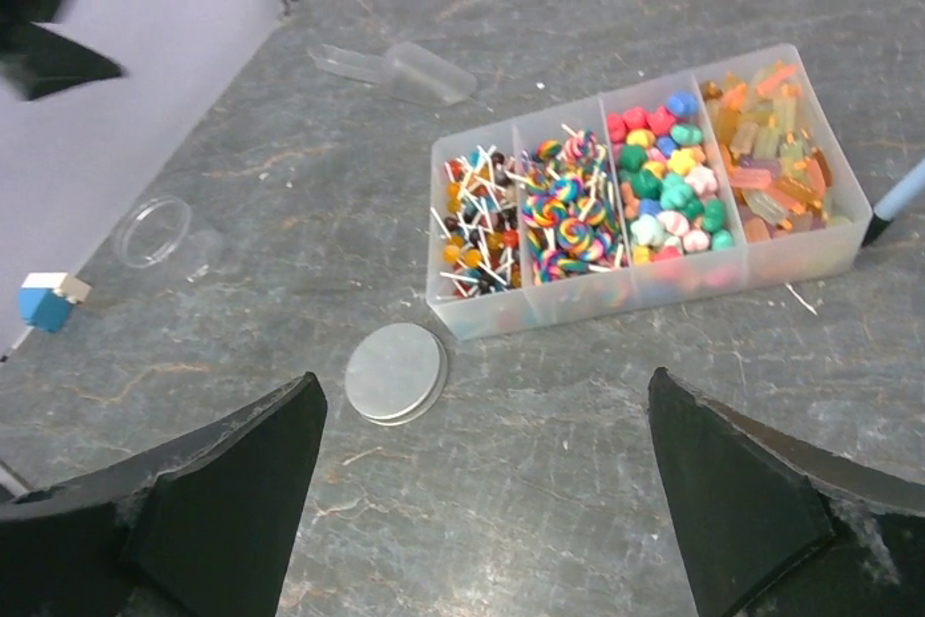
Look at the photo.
> Does the grey lid surpass 6 inches in width? (yes/no)
no
> Is it the translucent scoop or the grey lid that's farther from the camera?
translucent scoop
